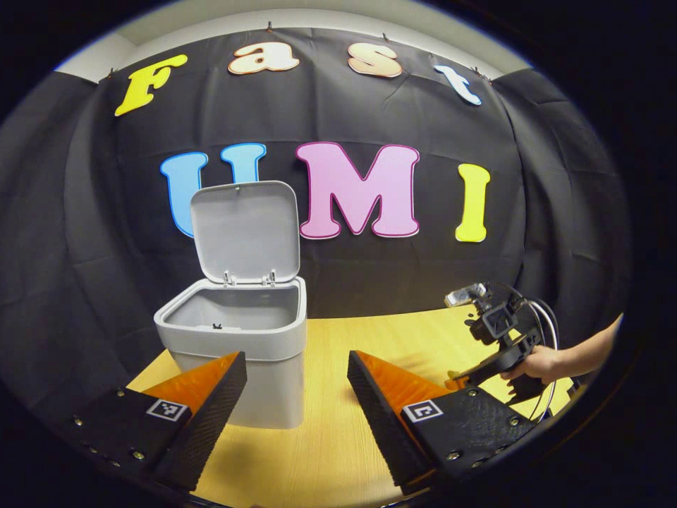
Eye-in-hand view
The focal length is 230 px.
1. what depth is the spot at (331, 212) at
24.8 in
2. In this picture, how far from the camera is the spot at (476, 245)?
28.1 in
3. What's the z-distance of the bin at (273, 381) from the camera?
9.6 in
